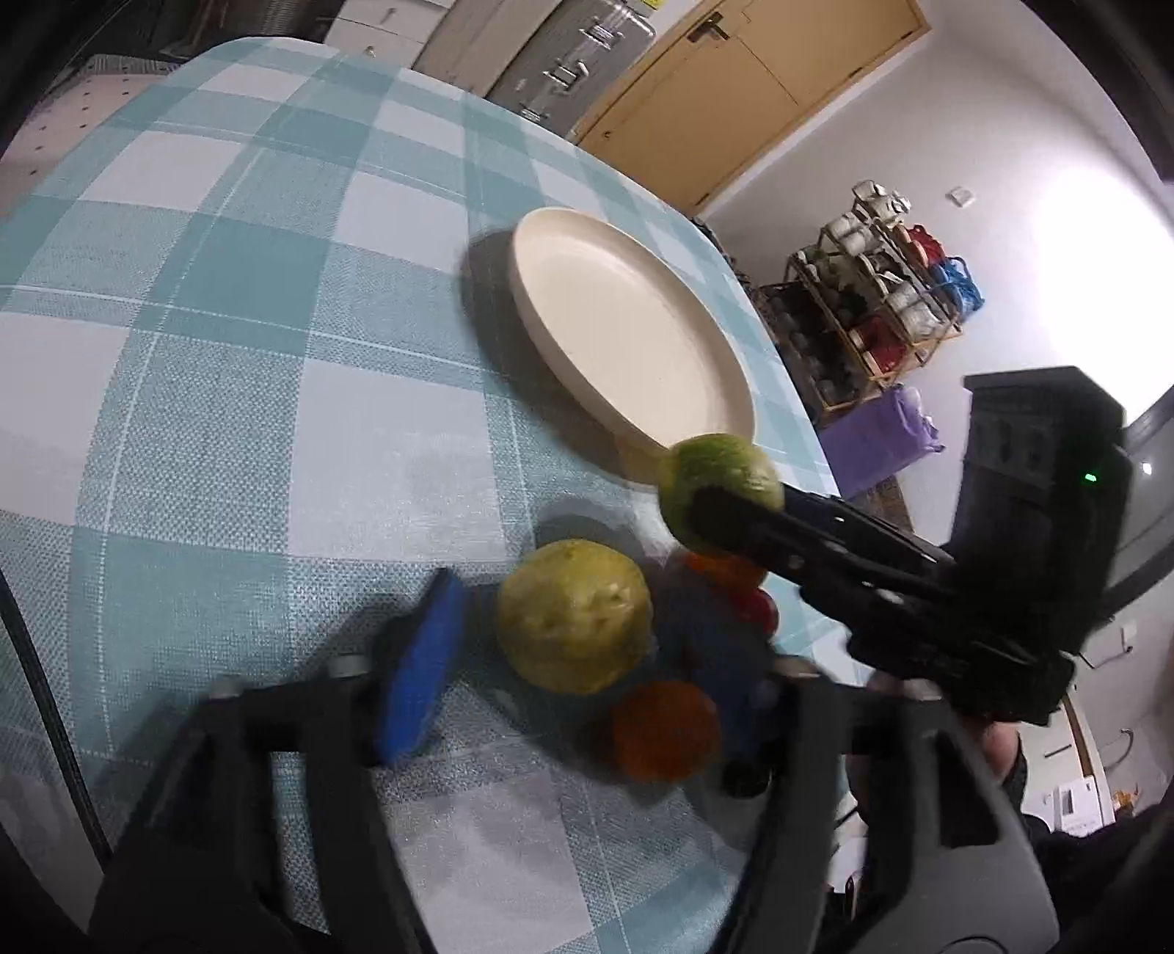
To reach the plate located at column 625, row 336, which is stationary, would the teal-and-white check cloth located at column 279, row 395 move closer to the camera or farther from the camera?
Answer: farther
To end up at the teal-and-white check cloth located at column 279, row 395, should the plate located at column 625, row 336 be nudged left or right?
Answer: left
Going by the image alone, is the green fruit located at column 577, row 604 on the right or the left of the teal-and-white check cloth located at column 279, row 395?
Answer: right
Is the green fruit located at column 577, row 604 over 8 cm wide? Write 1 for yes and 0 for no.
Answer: 0
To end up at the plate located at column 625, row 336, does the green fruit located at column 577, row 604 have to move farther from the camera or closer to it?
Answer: farther
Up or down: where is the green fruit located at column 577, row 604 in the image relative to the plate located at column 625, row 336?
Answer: down
